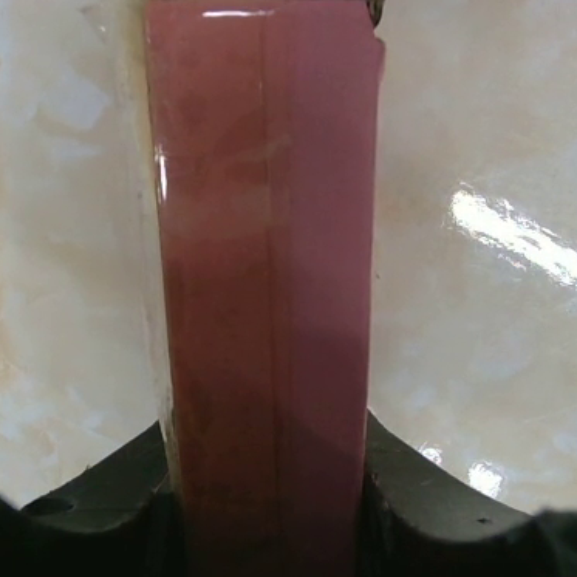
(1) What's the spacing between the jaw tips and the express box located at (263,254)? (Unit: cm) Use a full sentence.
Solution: The distance separating the express box located at (263,254) from the fingertips is 9 cm.
